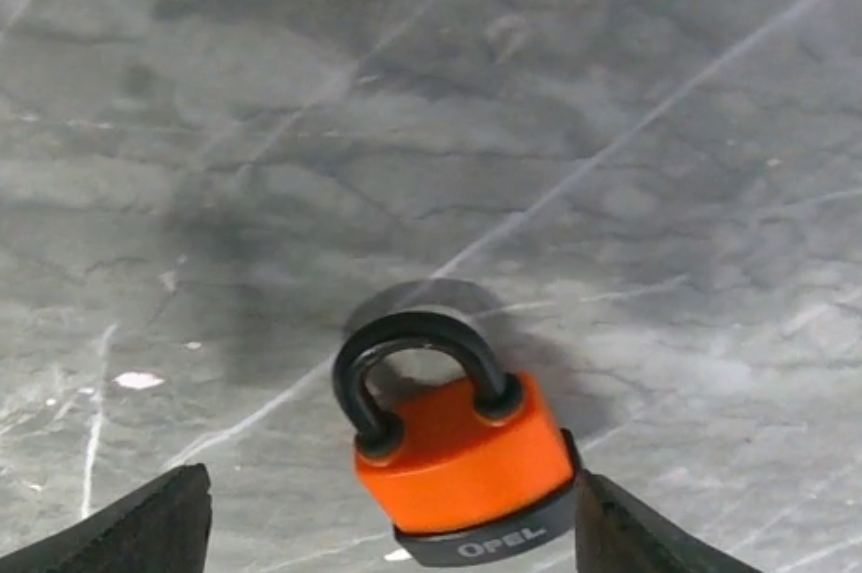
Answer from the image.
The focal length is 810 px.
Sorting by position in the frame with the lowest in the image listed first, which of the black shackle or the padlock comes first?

the padlock

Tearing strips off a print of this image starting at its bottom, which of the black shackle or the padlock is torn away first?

the padlock

